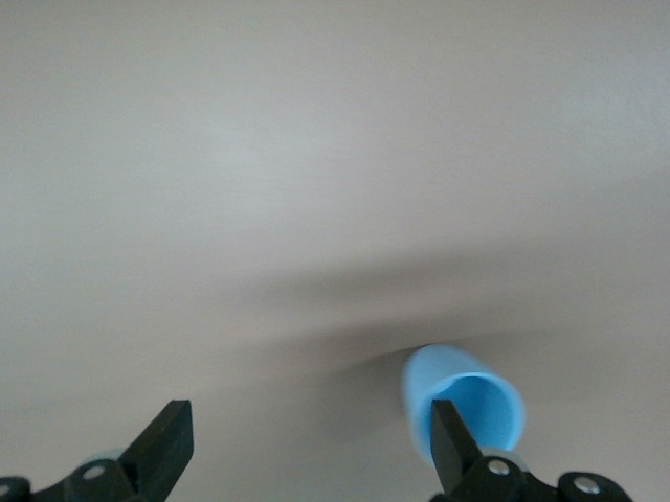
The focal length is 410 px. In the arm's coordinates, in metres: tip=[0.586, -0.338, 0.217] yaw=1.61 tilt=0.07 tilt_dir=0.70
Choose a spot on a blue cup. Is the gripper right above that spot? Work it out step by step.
Blue cup: pixel (441, 371)
Going straight down, the gripper lands at: (317, 289)
Error right in the picture ≈ 0.098 m
Error up in the picture ≈ -0.056 m
Picture right, in the arm's axes = (cos(yaw), sin(yaw)) = (cos(1.61), sin(1.61)) = (-0.039, 0.999)
Picture up, in the arm's axes = (-sin(yaw), cos(yaw)) = (-0.999, -0.039)
Move = error right × picture right + error up × picture up = 0.098 × (-0.039, 0.999) + (-0.056) × (-0.999, -0.039) = (0.052, 0.100) m
New position = tip + move = (0.586, -0.338) + (0.052, 0.100) = (0.638, -0.238) m
Length of the move = √(0.052² + 0.100²) = 0.113 m
Lined up (within 0.02 m)? 0.113 ≥ 0.02, so no
